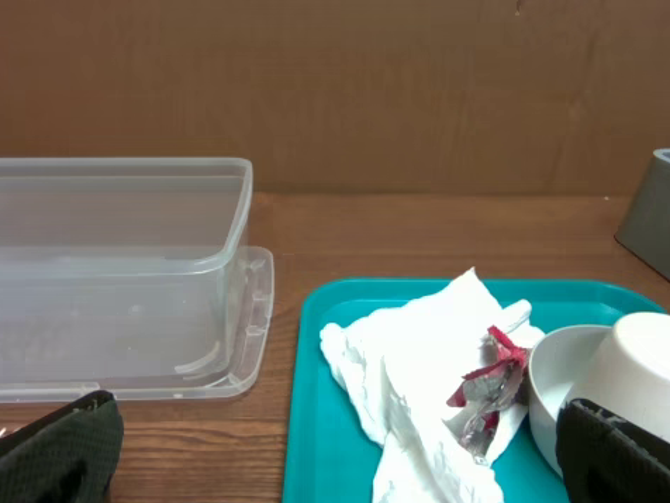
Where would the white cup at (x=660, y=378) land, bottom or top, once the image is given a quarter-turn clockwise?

bottom

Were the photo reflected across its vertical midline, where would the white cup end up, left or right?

left

